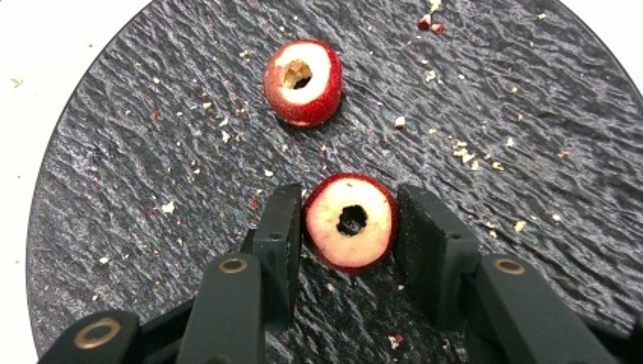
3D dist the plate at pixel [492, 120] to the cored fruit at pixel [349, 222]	0.063 m
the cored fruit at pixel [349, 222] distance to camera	0.092 m
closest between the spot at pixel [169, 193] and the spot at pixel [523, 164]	The spot at pixel [523, 164]
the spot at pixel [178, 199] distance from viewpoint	0.128 m
